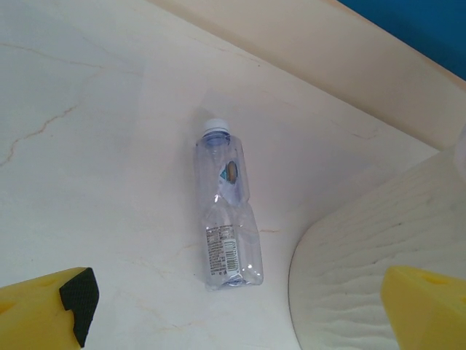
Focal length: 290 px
Seen from the camera, the bottle lies at a depth of 10.5in.
